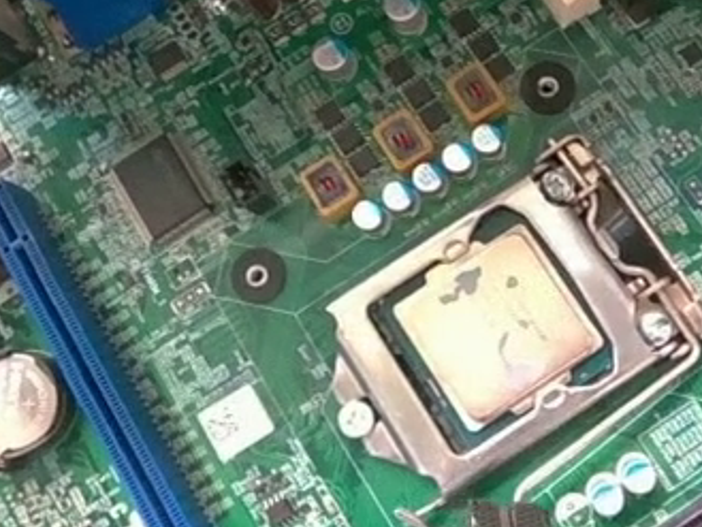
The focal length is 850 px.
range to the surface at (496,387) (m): 0.168
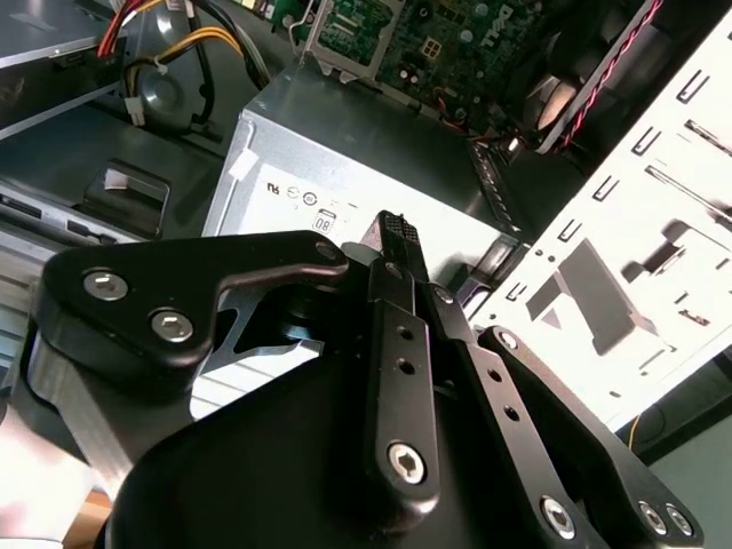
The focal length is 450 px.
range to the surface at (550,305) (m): 0.379
